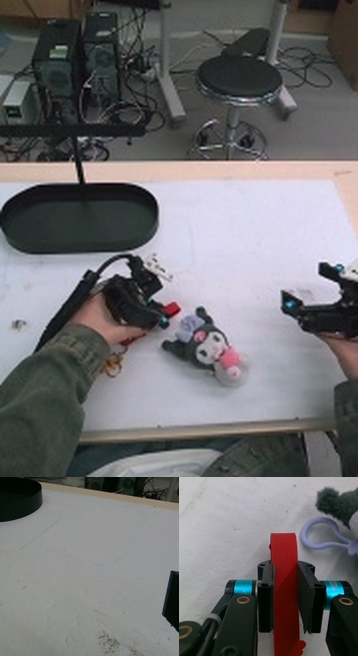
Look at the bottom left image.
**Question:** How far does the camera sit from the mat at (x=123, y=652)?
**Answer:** About 17 cm

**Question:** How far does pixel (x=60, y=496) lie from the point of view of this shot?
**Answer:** About 43 cm

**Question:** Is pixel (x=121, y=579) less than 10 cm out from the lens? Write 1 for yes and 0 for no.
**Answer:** 0

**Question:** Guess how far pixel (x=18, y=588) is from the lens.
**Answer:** About 21 cm

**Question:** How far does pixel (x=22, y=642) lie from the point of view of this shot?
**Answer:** About 17 cm

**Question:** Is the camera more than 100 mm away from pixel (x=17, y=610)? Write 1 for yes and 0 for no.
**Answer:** 1

